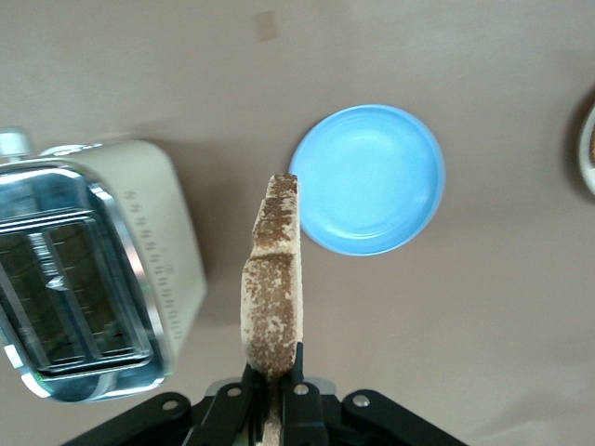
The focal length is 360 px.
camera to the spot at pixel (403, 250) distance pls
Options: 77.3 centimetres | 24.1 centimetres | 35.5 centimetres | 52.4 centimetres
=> 52.4 centimetres
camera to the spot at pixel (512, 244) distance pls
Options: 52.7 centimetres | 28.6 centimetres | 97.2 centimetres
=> 52.7 centimetres
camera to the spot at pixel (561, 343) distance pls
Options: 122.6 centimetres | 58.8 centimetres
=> 58.8 centimetres
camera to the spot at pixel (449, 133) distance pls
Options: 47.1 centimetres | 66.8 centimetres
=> 47.1 centimetres
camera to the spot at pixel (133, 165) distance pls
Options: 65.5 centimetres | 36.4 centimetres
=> 36.4 centimetres
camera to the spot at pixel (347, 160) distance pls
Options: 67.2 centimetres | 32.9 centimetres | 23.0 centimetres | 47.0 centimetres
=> 47.0 centimetres
